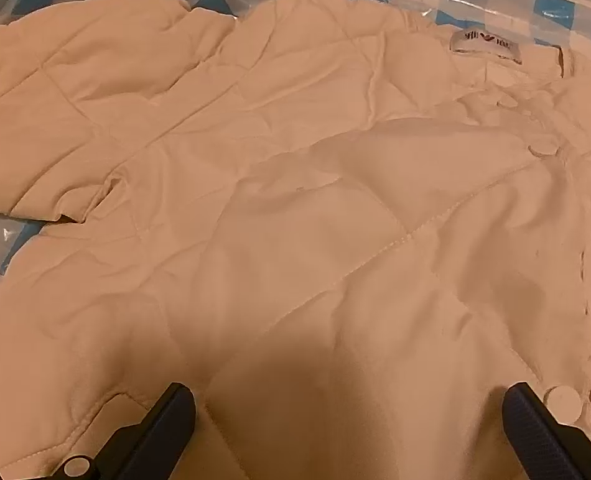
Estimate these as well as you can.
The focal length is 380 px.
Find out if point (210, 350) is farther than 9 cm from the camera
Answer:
Yes.
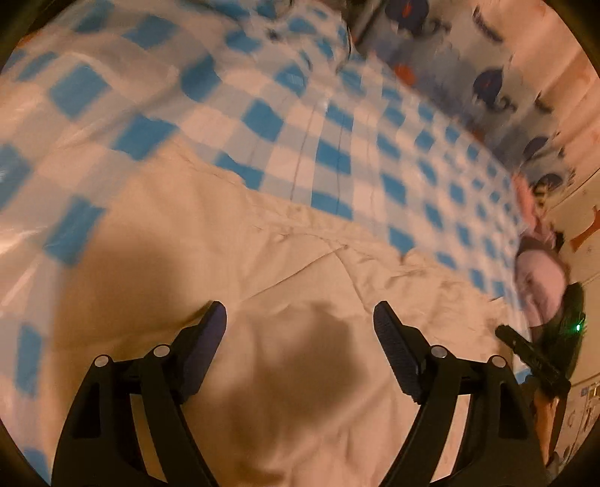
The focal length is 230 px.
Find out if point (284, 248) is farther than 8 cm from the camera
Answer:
Yes.
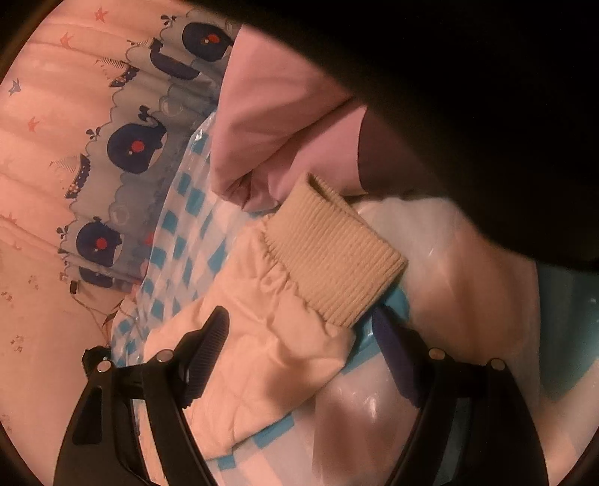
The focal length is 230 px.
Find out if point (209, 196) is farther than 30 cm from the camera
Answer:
Yes.
